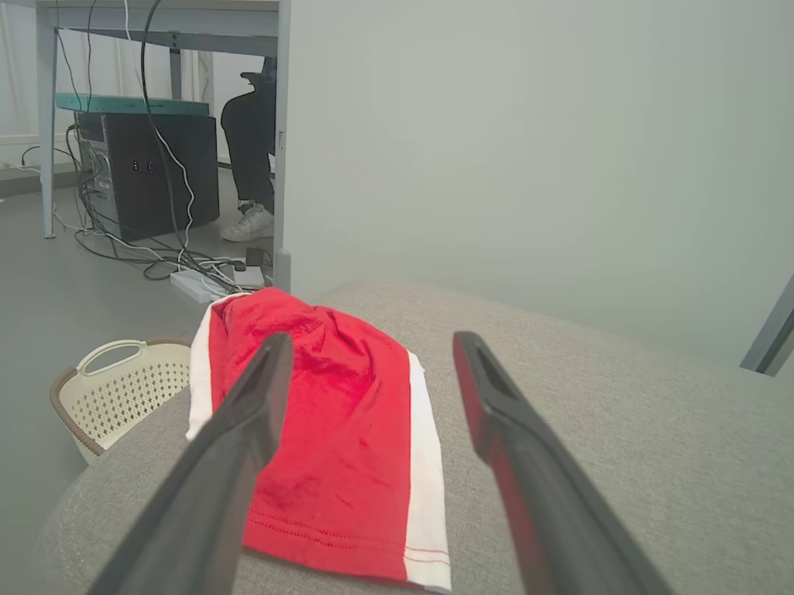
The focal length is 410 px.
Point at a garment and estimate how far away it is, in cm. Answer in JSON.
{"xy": [246, 121], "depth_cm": 153.4}
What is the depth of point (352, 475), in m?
0.244
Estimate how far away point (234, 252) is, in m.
1.769
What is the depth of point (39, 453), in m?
0.740
